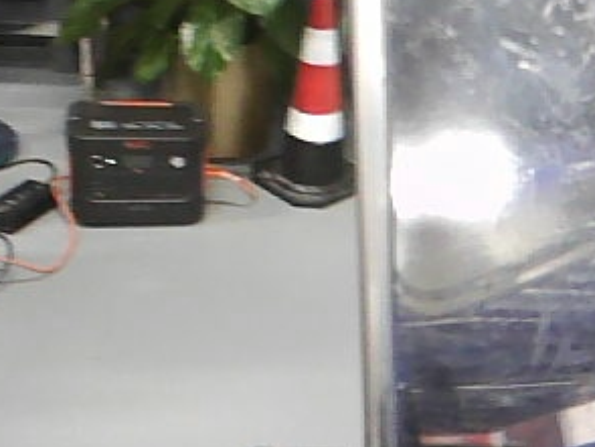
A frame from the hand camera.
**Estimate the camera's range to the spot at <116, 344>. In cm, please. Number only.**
195.1

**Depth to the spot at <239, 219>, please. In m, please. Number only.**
2.589

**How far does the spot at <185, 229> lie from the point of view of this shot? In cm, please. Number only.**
247.6

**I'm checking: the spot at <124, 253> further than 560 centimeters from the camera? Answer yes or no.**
No

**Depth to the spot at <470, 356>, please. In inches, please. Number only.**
5.4

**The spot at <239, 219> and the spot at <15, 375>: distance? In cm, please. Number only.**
87.1

